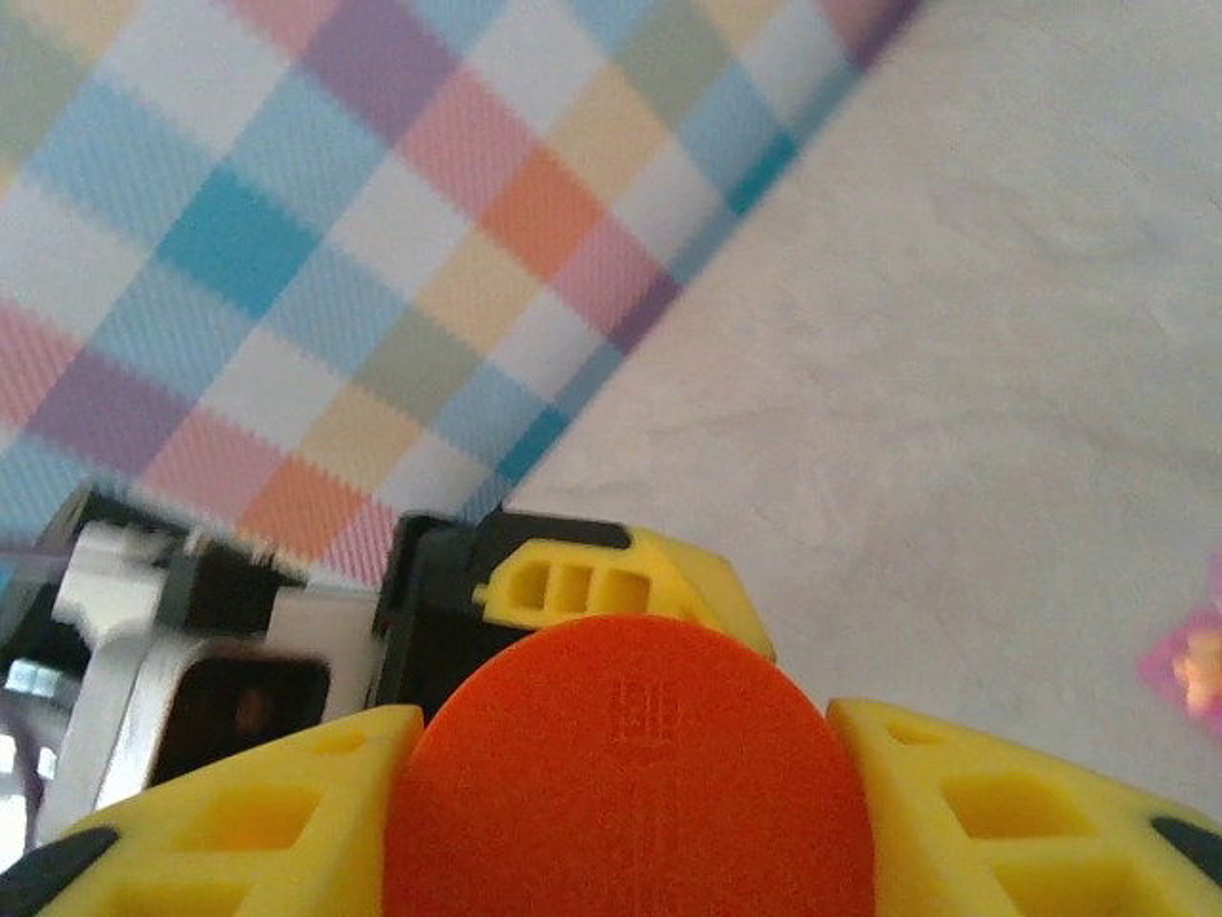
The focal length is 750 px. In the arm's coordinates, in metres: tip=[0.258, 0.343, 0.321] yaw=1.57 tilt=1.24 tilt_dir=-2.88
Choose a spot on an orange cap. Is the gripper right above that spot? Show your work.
Orange cap: pixel (625, 765)
Going straight down, the gripper lands at: (614, 744)
Error right in the picture ≈ 0.012 m
Error up in the picture ≈ -0.008 m
Picture right, in the arm's axes = (cos(yaw), sin(yaw)) = (cos(1.57), sin(1.57)) = (0.001, 1.000)
Picture up, in the arm's axes = (-sin(yaw), cos(yaw)) = (-1.000, 0.001)
Move = error right · picture right + error up · picture up = 0.012 · (0.001, 1.000) + (-0.008) · (-1.000, 0.001) = (0.008, 0.012) m
New position = tip + move = (0.258, 0.343) + (0.008, 0.012) = (0.266, 0.355) m
Distance to move = √(0.008² + 0.012²) = 0.014 m
Lined up (within 0.02 m)? 0.014 < 0.02, so yes
